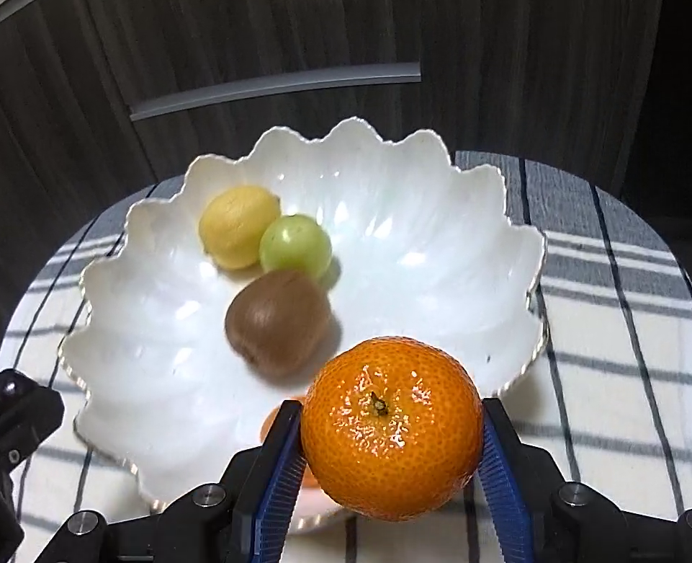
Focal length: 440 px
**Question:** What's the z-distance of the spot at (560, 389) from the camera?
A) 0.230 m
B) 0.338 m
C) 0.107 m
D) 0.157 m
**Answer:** A)

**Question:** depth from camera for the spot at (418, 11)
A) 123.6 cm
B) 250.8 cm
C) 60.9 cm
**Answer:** C)

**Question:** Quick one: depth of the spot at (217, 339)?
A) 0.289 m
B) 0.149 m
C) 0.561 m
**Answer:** A)

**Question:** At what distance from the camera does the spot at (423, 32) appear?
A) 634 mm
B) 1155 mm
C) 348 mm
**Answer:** A)

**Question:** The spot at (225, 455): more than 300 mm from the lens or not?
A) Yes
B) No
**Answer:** B)

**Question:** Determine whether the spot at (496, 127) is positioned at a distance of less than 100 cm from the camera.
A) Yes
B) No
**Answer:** A)

